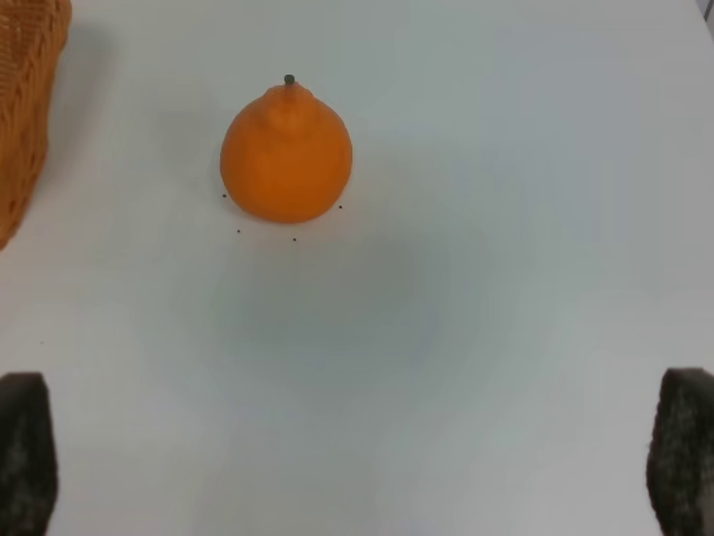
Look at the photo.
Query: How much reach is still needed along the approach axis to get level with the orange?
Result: 33.5 centimetres
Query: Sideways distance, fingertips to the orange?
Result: 1.7 centimetres to the left
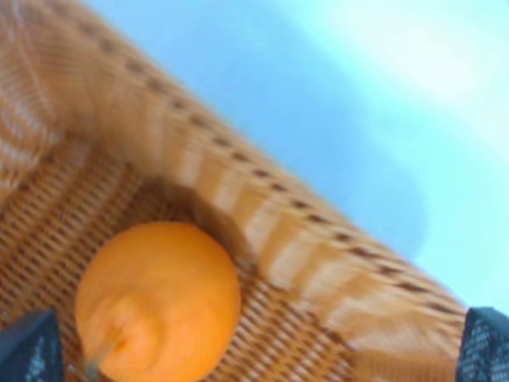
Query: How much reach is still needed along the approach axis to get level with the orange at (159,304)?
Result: 10.4 centimetres
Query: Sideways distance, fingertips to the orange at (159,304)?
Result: 3.7 centimetres to the left
